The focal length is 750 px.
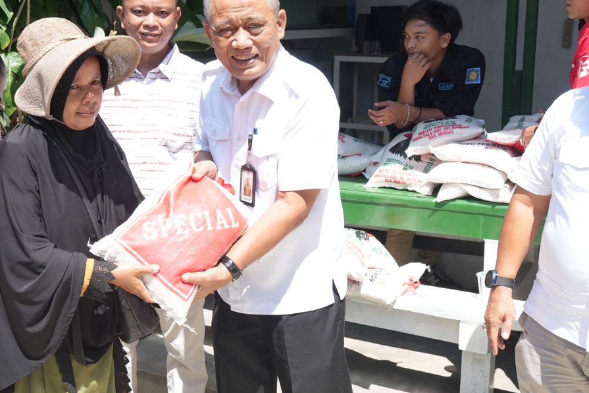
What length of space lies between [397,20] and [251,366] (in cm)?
494

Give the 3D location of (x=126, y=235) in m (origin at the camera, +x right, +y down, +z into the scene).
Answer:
(-0.45, 0.10, 1.98)

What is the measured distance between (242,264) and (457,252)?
105 inches

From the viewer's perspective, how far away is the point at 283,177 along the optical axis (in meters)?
2.12

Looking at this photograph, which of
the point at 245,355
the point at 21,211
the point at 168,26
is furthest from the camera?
the point at 168,26

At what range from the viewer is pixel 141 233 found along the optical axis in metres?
1.99

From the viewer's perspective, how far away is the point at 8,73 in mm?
3573

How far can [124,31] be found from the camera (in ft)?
11.9

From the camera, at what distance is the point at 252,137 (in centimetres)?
220

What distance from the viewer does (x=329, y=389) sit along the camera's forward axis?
2.28 metres

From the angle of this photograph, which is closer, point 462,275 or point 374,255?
point 374,255

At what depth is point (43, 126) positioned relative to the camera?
79.1 inches

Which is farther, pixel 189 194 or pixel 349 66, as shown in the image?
pixel 349 66

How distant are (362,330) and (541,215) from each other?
1.79m

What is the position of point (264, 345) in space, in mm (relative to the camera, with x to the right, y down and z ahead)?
(-97, 467, 2360)

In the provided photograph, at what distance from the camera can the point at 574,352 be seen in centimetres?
216

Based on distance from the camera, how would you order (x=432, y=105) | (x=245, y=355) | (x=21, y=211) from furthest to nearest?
(x=432, y=105) → (x=245, y=355) → (x=21, y=211)

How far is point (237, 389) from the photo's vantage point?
2416mm

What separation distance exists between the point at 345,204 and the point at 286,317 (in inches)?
43.0

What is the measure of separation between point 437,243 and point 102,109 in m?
2.51

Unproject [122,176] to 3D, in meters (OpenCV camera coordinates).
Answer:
(-0.52, -0.06, 2.22)

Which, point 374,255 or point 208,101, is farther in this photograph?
point 374,255

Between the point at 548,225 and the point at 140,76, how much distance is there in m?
1.53
